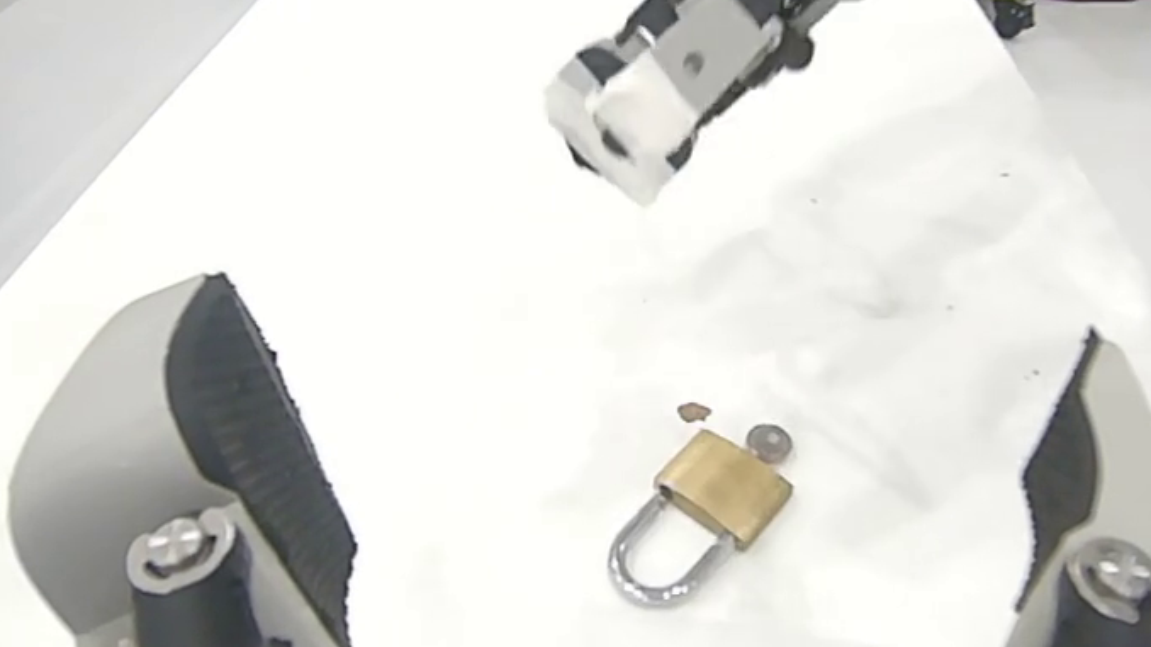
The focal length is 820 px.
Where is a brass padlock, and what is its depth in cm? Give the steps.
Position in the image: (734, 489)
Opposite edges: (660, 472), (742, 549)
Span in the image = sqrt((742 - 660)^2 + (549 - 472)^2) = 112 px
Real span ≈ 4.2 cm
Distance = focal length * real span / span in the image = 820 * 4.2 / 112 = 30.8 cm
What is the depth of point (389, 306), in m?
0.395
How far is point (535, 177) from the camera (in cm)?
47.6
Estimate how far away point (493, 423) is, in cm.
34.5
